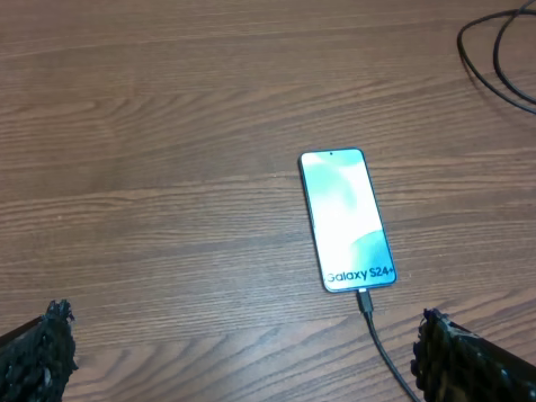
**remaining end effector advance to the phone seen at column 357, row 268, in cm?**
23.1

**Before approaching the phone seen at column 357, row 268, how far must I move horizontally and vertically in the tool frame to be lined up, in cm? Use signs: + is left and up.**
-10.9, -14.9

